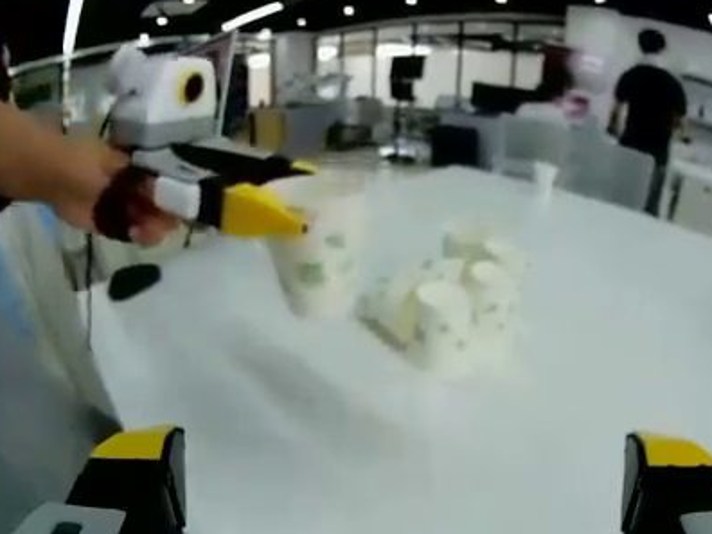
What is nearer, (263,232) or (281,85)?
(263,232)

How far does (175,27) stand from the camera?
508.9cm

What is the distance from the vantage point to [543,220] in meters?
0.788

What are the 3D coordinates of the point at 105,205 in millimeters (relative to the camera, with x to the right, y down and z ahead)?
(-190, -45, 238)

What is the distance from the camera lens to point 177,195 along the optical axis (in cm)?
20.7

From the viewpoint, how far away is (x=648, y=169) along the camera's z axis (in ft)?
3.196

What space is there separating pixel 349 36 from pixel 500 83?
8.768 ft

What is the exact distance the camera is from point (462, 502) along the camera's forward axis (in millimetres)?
238

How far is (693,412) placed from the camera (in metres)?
0.263

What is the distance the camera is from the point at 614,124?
6.392ft

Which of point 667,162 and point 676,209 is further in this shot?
point 676,209

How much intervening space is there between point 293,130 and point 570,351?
17.311 ft

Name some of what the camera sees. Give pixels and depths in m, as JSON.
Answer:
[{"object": "white table", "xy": [524, 461], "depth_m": 0.265}]

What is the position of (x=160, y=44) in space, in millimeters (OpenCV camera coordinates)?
(-3470, -3766, 5095)

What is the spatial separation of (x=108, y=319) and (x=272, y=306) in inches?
9.96

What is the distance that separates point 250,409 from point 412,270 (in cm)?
25.5

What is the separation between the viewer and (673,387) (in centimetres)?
30.2
